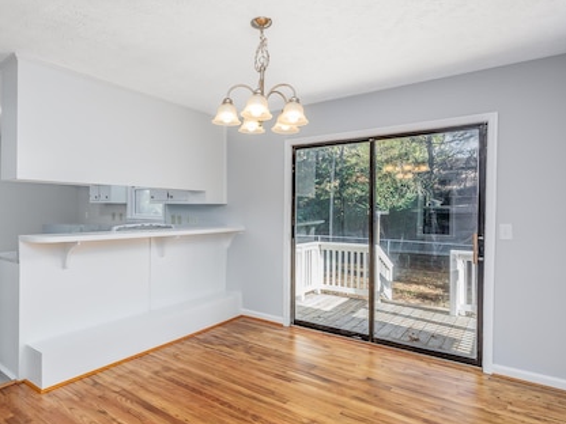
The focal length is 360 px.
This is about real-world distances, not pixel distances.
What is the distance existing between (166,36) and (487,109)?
259 centimetres

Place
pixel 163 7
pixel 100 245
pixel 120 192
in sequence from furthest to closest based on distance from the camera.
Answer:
pixel 120 192 > pixel 100 245 > pixel 163 7

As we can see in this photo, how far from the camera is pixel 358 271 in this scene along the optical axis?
387 cm

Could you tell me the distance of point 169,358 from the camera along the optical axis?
10.4 feet

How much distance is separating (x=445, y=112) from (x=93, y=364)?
3.67 m

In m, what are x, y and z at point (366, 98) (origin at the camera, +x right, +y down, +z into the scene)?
(0.80, -1.12, 3.72)

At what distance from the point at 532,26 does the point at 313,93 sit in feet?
5.68

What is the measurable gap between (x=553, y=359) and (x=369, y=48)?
2.69m

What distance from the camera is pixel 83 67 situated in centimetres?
286

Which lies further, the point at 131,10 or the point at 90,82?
the point at 90,82

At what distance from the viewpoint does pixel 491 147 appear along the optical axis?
315 centimetres

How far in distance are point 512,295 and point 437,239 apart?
0.70 metres

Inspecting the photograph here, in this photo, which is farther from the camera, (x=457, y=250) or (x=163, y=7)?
(x=457, y=250)

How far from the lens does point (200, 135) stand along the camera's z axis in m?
4.28

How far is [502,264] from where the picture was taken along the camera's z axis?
3110mm

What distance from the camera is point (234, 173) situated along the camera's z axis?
4580 mm

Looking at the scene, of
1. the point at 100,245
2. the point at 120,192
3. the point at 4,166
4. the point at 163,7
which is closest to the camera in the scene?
the point at 163,7

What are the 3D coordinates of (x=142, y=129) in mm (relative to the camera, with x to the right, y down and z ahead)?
(-1432, -825, 3562)

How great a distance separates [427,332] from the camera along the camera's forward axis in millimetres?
3543

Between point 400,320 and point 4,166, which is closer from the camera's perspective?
point 4,166

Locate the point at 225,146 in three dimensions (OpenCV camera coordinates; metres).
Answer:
(-0.76, -0.84, 4.63)

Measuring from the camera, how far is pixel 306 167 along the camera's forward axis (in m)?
4.17

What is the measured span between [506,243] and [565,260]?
0.37 m
